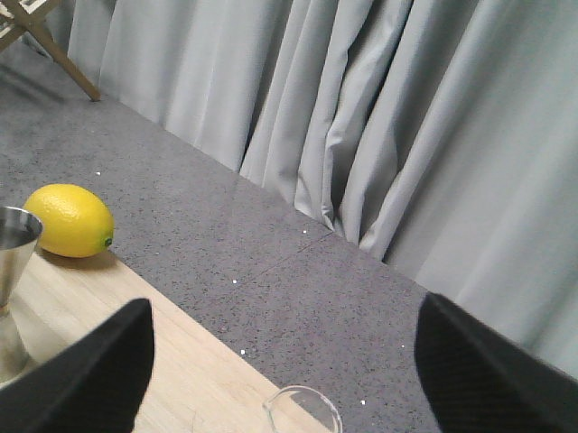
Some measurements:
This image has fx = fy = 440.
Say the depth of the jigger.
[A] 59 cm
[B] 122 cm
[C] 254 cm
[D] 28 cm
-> [D]
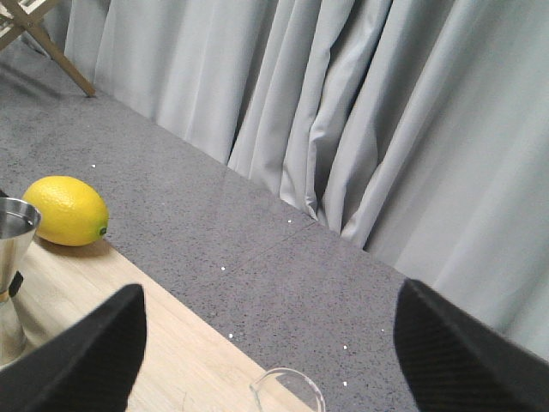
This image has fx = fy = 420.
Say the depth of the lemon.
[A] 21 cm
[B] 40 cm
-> [B]
